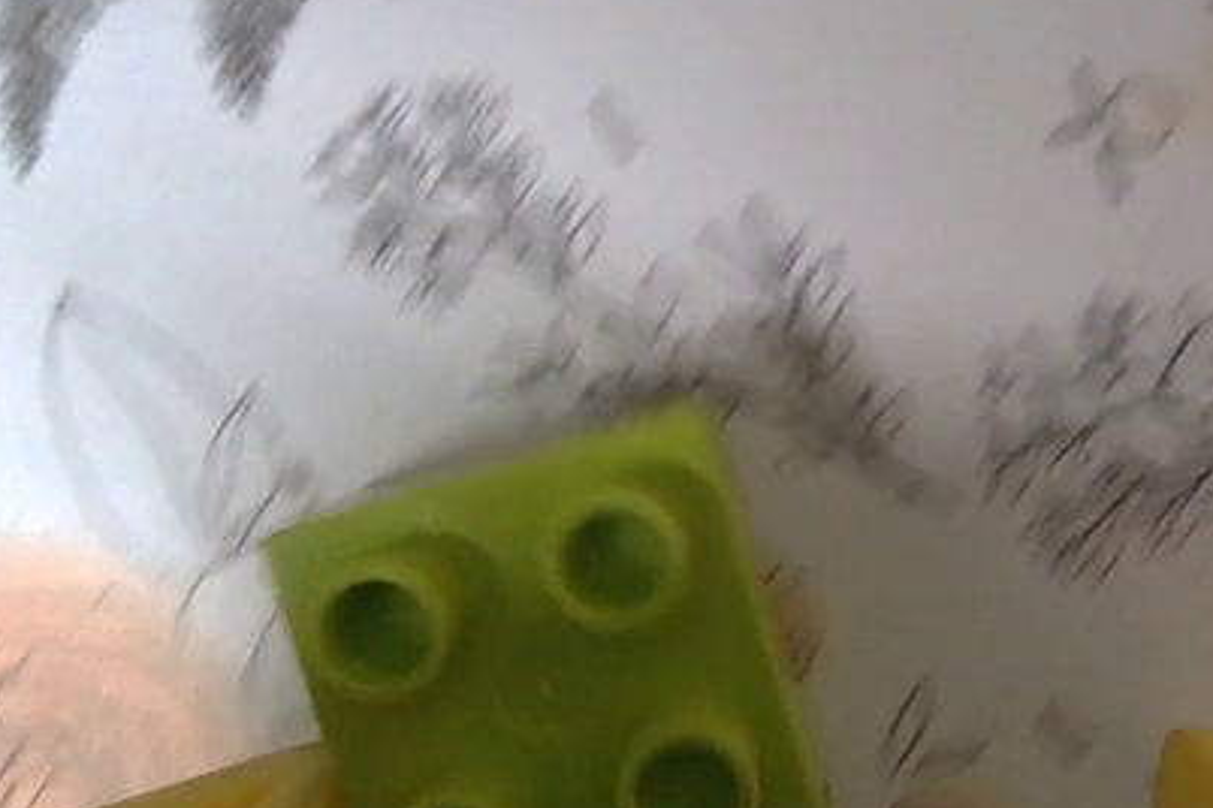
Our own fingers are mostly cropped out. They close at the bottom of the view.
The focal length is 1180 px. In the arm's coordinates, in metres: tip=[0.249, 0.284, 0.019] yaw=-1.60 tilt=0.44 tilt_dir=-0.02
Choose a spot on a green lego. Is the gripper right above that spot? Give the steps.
Green lego: at (562, 722)
Spot straight below the gripper: (778, 791)
Error right in the picture ≈ -0.014 m
Error up in the picture ≈ 0.010 m
Picture right, in the arm's axes = (cos(yaw), sin(yaw)) = (cos(-1.60), sin(-1.60)) = (-0.029, -1.000)
Picture up, in the arm's axes = (-sin(yaw), cos(yaw)) = (1.000, -0.029)
Move = error right · picture right + error up · picture up = -0.014 · (-0.029, -1.000) + 0.010 · (1.000, -0.029) = (0.010, 0.014) m
New position = tip + move = (0.249, 0.284) + (0.010, 0.014) = (0.259, 0.298) m
Length of the move = √(0.010² + 0.014²) = 0.017 m
Lined up (within 0.02 m)? 0.017 < 0.02, so yes
